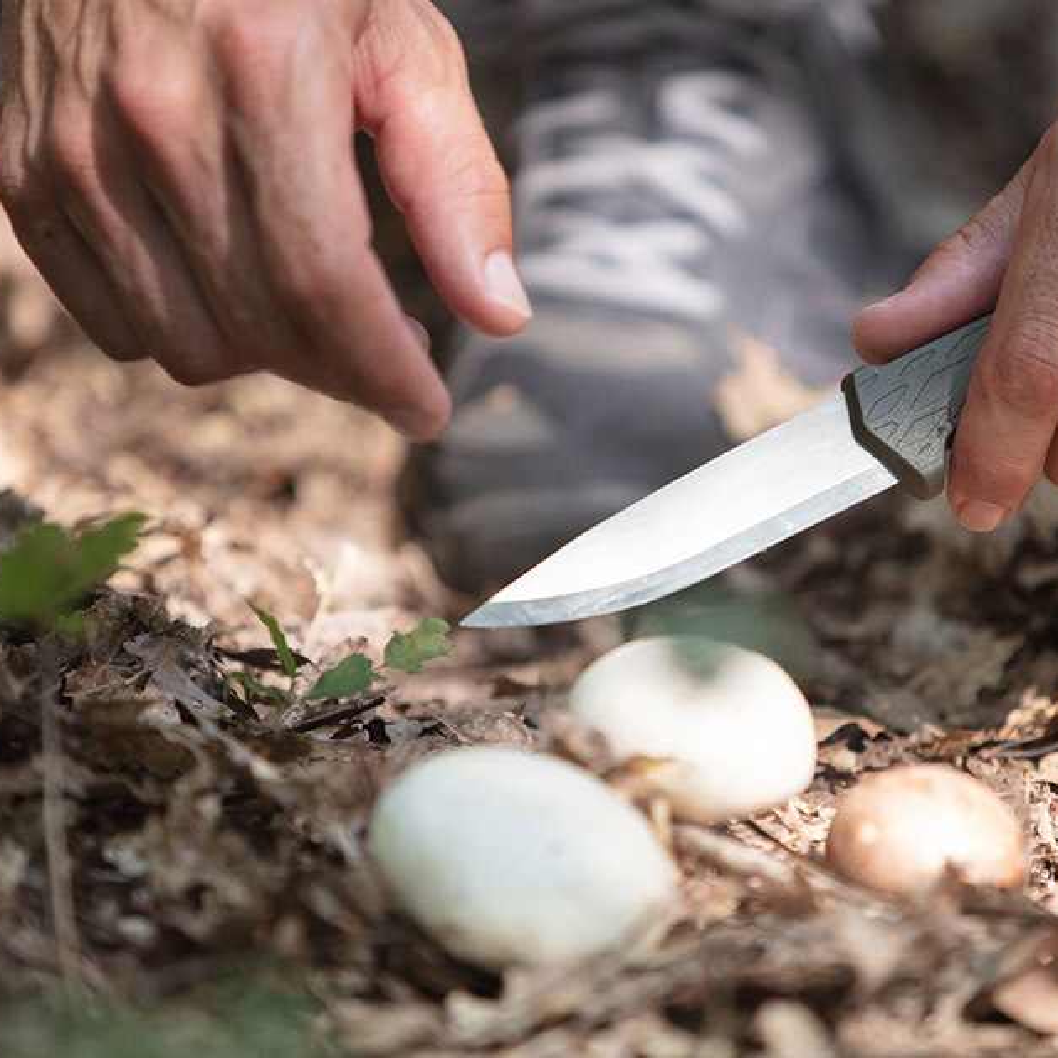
How far into the scene is the bushcraft knife at pixel (758, 487), counting from the camera, in mm?
Estimated at 416mm.
What's the real length of the white mushroom at pixel (519, 858), longest dimension, in mm?
53mm or so.
What depth does the camera see the white mushroom at pixel (519, 858) at, in mm?
Approximately 305mm.
